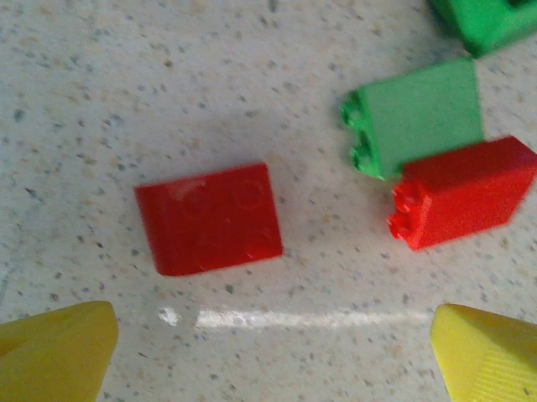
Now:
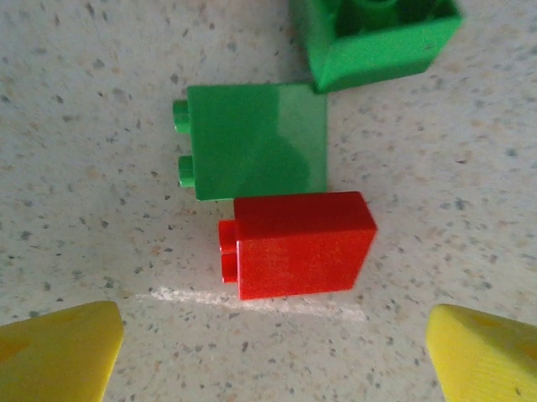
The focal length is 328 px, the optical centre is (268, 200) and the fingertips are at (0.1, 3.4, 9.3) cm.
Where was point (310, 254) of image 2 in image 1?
[481, 197]
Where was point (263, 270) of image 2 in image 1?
[440, 219]
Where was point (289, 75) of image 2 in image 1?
[426, 47]
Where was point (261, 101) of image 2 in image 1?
[420, 81]
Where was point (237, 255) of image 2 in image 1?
[422, 210]
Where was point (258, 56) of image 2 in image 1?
[398, 36]
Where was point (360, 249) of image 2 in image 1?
[526, 186]
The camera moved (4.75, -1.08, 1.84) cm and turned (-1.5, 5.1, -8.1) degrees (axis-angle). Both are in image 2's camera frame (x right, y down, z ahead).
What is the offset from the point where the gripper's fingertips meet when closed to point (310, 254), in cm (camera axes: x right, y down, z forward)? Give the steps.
Same point in image 1: (481, 197)
Lens distortion: small
Without the rotation = (481, 197) rotated by (1.5, -5.1, 8.1) degrees = (441, 215)
Parallax in x = 441 - 310 = 131 px
Pixels from centre = 441 - 268 = 173 px
Depth = (focal length * move right - pixels from centre * move ahead) / parallax = (328 * 4.75 - 173 * 1.84) / 131 = (1558 - 318.32) / 131 = 1239.68 / 131 = 9.5 cm
Right of the camera = (x - centre x) * depth / focal length = (310 - 268) * 9.5 / 328 = 1.2 cm
Down from the camera = (y - centre y) * depth / focal length = (254 - 200) * 9.5 / 328 = 1.6 cm
Offset = (right, down, depth) - fingertips = (1.2, 1.6, 9.5) - (0.1, 3.4, 9.3) = (1.1, -1.8, 0.2) cm
Between the fingers? maybe
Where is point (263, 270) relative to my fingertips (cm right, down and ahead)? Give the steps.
Same point in image 1: (440, 219)
Lens distortion: small
Without the rotation = (440, 219) rotated by (1.5, -5.1, 8.1) degrees = (401, 231)
Parallax in x = 401 - 263 = 138 px
Pixels from centre = 401 - 268 = 133 px
Depth = (focal length * move right - pixels from centre * move ahead) / parallax = (328 * 4.75 - 133 * 1.84) / 138 = (1558 - 244.72) / 138 = 1313.28 / 138 = 9.5 cm
Right of the camera = (x - centre x) * depth / focal length = (263 - 268) * 9.5 / 328 = -0.1 cm
Down from the camera = (y - centre y) * depth / focal length = (270 - 200) * 9.5 / 328 = 2.0 cm
Offset = (right, down, depth) - fingertips = (-0.1, 2.0, 9.5) - (0.1, 3.4, 9.3) = (-0.2, -1.4, 0.2) cm
Between the fingers? maybe
